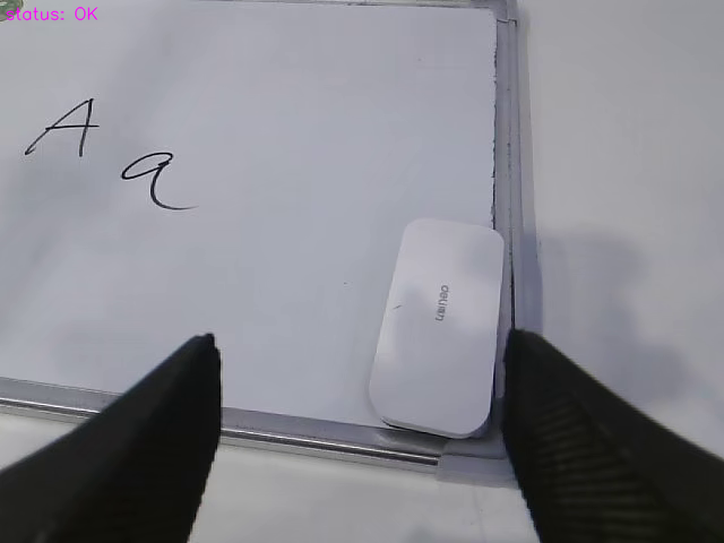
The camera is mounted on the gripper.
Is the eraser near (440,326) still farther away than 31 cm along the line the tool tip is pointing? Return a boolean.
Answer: False
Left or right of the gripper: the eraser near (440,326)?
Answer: Right
